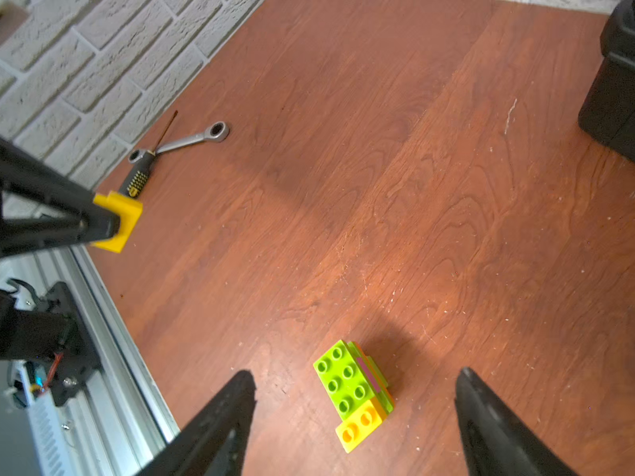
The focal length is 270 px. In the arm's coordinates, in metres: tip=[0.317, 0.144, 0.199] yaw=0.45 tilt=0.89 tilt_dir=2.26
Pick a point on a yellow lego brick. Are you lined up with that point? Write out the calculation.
Yellow lego brick: at (370, 415)
Going straight down, the gripper lands at: (412, 365)
Offset right in the picture ≈ -0.024 m
Offset up in the picture ≈ -0.029 m
Picture right, in the arm's axes = (cos(yaw), sin(yaw)) = (cos(0.45), sin(0.45)) = (0.900, 0.435)
Picture up, in the arm's axes = (-sin(yaw), cos(yaw)) = (-0.435, 0.900)
Move = offset right × picture right + offset up × picture up = -0.024 × (0.900, 0.435) + (-0.029) × (-0.435, 0.900) = (-0.009, -0.037) m
New position = tip + move = (0.317, 0.144) + (-0.009, -0.037) = (0.308, 0.107) m
Distance to move = √((-0.009)² + (-0.037)²) = 0.038 m
Lined up (within 0.02 m)? 0.038 ≥ 0.02, so no
